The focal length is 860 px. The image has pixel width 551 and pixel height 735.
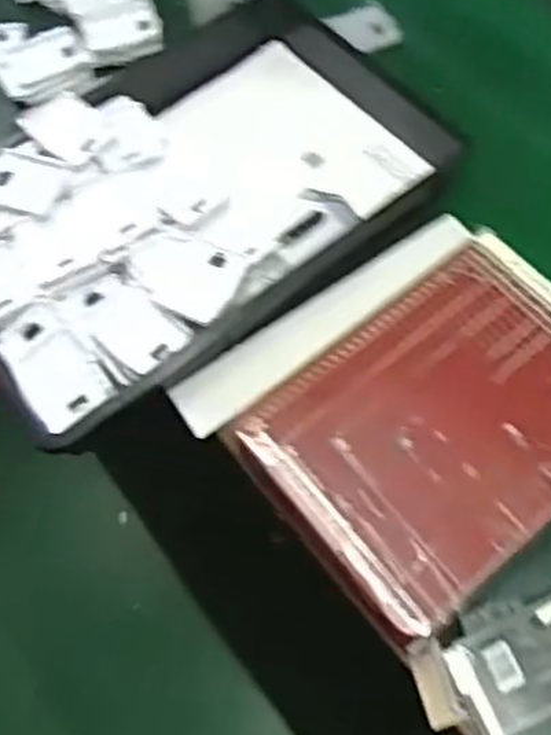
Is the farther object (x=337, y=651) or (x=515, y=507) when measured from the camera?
(x=337, y=651)

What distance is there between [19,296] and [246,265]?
0.239m

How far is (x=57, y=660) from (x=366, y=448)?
3.283ft

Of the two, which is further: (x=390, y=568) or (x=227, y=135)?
(x=227, y=135)

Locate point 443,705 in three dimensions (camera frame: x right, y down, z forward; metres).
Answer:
(0.141, 0.277, 0.743)

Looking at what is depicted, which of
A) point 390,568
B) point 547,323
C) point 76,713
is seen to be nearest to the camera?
point 390,568

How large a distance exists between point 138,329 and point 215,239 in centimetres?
12.6

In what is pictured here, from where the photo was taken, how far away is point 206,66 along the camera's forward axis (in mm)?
1045

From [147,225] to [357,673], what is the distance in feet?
2.998

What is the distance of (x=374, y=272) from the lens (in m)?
0.929

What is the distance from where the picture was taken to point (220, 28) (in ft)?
3.395

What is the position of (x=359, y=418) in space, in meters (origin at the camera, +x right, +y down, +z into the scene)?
(0.080, 0.045, 0.817)

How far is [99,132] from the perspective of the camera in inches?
37.78

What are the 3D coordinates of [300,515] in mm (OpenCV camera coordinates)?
(24, 133, 804)

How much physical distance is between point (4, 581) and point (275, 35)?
3.589ft

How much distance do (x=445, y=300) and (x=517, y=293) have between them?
0.237 feet

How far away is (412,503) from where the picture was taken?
782mm

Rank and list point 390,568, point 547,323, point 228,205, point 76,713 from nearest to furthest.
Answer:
1. point 390,568
2. point 547,323
3. point 228,205
4. point 76,713

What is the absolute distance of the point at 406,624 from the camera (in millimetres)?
739

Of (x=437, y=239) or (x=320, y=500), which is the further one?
(x=437, y=239)

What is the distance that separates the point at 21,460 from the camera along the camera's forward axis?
1660mm

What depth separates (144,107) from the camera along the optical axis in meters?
1.005

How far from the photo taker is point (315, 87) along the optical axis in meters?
1.078
